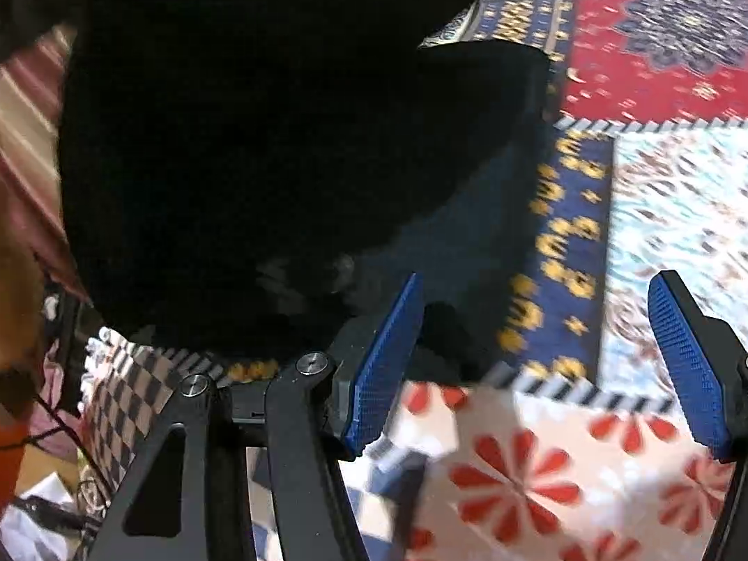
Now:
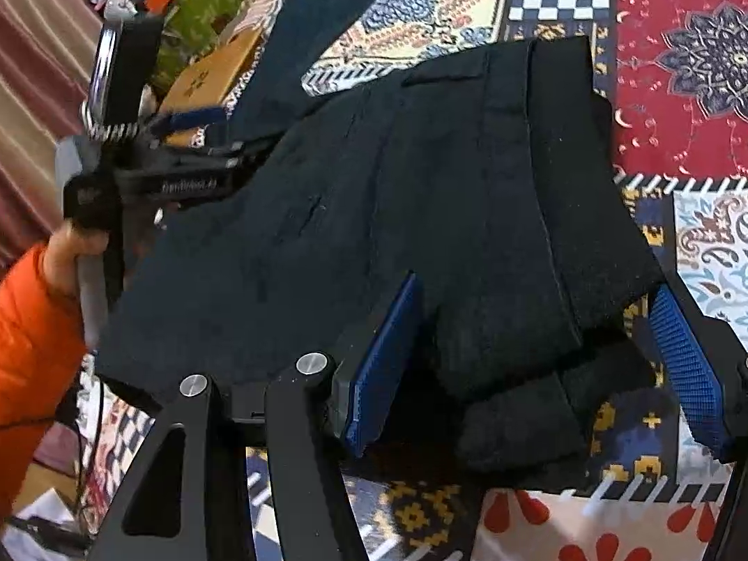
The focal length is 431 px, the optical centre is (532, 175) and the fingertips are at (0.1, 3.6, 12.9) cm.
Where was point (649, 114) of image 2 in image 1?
[600, 70]
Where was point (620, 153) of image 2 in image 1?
[570, 103]
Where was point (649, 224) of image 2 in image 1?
[591, 161]
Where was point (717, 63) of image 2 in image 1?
[669, 25]
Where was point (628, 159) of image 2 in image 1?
[577, 107]
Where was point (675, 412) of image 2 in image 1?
[601, 321]
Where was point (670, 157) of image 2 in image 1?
[617, 104]
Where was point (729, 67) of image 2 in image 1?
[680, 28]
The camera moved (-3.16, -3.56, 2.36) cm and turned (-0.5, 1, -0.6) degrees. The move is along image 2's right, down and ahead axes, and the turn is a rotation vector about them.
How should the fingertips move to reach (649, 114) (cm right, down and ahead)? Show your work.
In image 1: (600, 70)
Lens distortion: small
Corrected for the turn = (600, 70) rotated by (0.5, -1, 0.6) degrees = (594, 67)
Shift in x = 594 - 649 = -55 px
Pixels from centre = 594 - 532 = 62 px
Depth = (focal length × move right - pixels from centre × move ahead) / shift = (431 × (-3.16) - 62 × 2.36) / (-55) = (-1361.96 - 146.32) / (-55) = -1508.28 / (-55) = 27.4 cm
Right of the camera ≈ 7.7 cm
Down from the camera ≈ -4.0 cm
Offset = (right, down, depth) - fingertips = (7.7, -4.0, 27.4) - (0.1, 3.6, 12.9) = (7.6, -7.6, 14.5) cm
Would closing now pinch that exact spot? no
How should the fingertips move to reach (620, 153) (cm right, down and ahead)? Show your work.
In image 1: (570, 103)
Lens distortion: small
Corrected for the turn = (570, 103) rotated by (0.5, -1, 0.6) degrees = (563, 100)
Shift in x = 563 - 620 = -57 px
Pixels from centre = 563 - 532 = 31 px
Depth = (focal length × move right - pixels from centre × move ahead) / shift = (431 × (-3.16) - 31 × 2.36) / (-57) = (-1361.96 - 73.16) / (-57) = -1435.12 / (-57) = 25.2 cm
Right of the camera = (x - centre x) × depth / focal length = (620 - 532) × 25.2 / 431 = 5.1 cm
Down from the camera = (y - centre y) × depth / focal length = (153 - 175) × 25.2 / 431 = -1.3 cm
Offset = (right, down, depth) - fingertips = (5.1, -1.3, 25.2) - (0.1, 3.6, 12.9) = (5.0, -4.9, 12.3) cm
Would closing now pinch that exact spot? no
